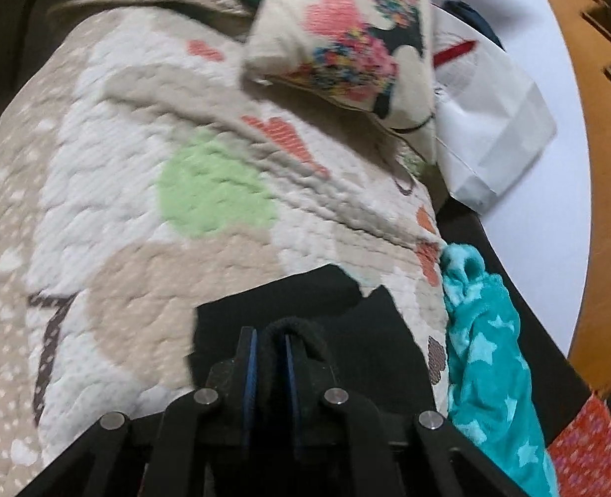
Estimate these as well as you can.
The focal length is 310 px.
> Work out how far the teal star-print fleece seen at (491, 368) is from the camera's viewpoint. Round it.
38 cm.
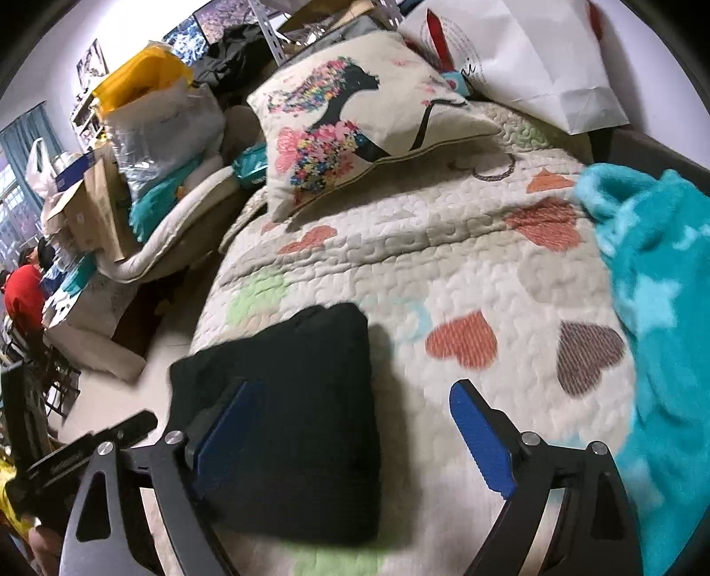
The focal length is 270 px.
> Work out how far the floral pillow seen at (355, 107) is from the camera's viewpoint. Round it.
32 cm.
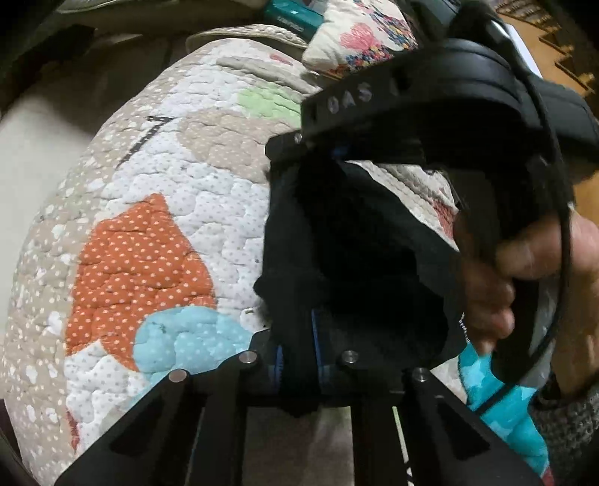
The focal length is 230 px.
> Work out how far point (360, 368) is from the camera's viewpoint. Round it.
7 cm.
